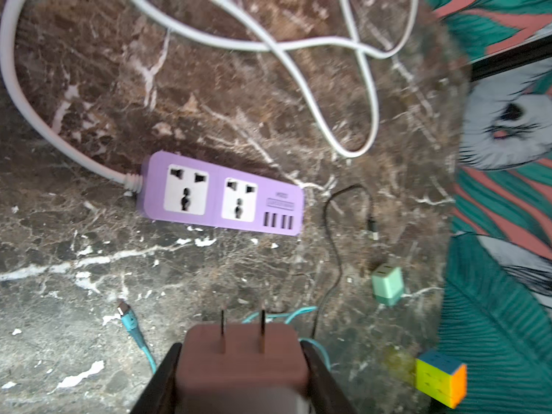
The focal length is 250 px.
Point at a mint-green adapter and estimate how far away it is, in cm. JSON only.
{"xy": [388, 285], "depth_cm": 36.4}
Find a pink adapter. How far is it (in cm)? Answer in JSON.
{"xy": [239, 366], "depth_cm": 7.5}
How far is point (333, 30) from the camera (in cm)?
32.1
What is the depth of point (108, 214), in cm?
19.6
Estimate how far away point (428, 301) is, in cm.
48.4
